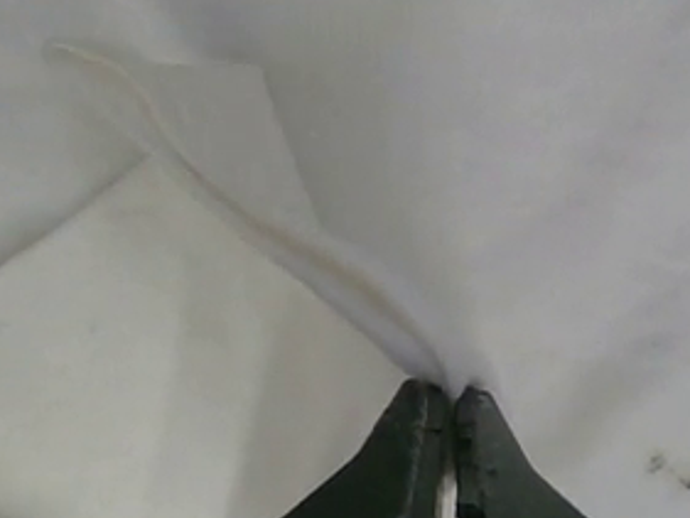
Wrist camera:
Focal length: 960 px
The distance from the camera to point (610, 168) is 19.4 cm.
The segment joining point (133, 384) and point (610, 168) has a length of 10.7 cm.
Point (133, 384) sits 20.2 cm from the camera.
The distance from the camera to point (128, 322) is 19.8 cm.
